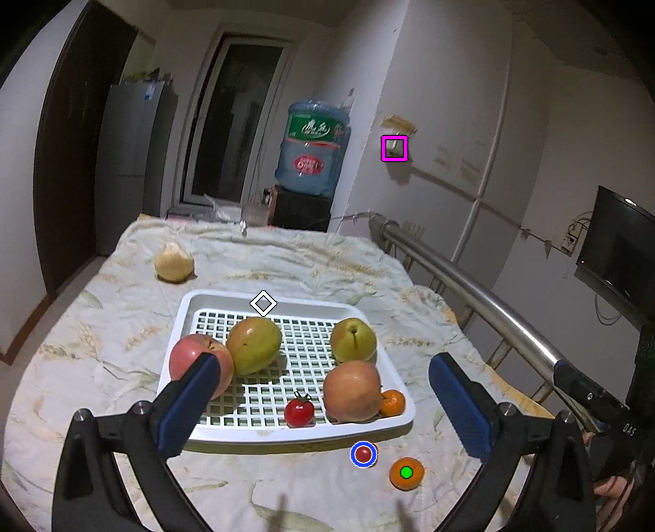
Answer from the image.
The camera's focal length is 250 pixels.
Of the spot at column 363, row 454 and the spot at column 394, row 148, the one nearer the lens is the spot at column 363, row 454.
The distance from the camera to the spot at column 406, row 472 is 8.2in.
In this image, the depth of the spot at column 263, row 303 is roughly 16.3in.
